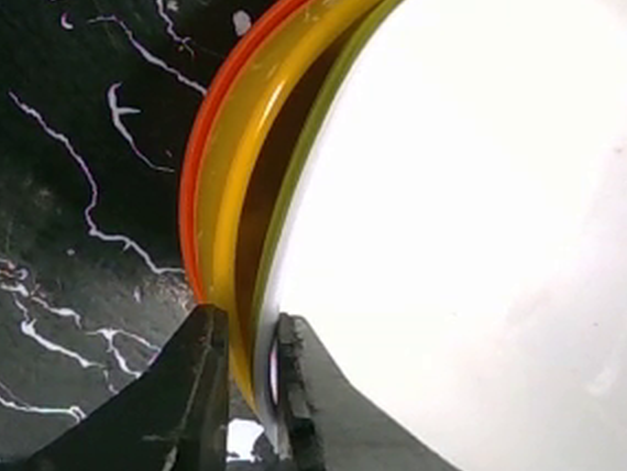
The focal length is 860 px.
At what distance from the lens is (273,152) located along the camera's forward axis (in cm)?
14.2

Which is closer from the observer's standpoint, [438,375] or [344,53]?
[344,53]

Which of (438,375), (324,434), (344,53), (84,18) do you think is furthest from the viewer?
(84,18)

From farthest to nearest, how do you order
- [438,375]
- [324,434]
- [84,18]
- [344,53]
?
[84,18] > [438,375] > [344,53] > [324,434]

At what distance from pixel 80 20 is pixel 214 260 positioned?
9.6 centimetres

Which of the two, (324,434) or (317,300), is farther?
(317,300)

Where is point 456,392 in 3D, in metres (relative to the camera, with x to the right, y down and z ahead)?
(0.027, 0.030, 0.167)

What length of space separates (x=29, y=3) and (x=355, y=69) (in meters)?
0.115

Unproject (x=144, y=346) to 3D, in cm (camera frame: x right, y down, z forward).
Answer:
(-4.8, 3.1, 24.1)

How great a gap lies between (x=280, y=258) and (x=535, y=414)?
7.1 cm

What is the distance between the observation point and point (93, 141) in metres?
0.221

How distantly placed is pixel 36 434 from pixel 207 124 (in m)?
0.122

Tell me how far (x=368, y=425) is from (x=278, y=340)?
0.139ft

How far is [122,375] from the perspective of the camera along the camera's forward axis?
24.2cm

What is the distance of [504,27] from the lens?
0.140 metres

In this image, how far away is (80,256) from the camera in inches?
9.03

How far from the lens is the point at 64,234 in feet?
0.743

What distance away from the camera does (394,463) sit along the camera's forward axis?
8.1 centimetres

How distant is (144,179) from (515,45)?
11.6cm

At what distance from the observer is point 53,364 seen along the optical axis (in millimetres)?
237

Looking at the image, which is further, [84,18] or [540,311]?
[84,18]

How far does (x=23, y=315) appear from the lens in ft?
0.756

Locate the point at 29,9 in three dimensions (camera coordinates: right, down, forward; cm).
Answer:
(-7.1, -5.6, 20.8)
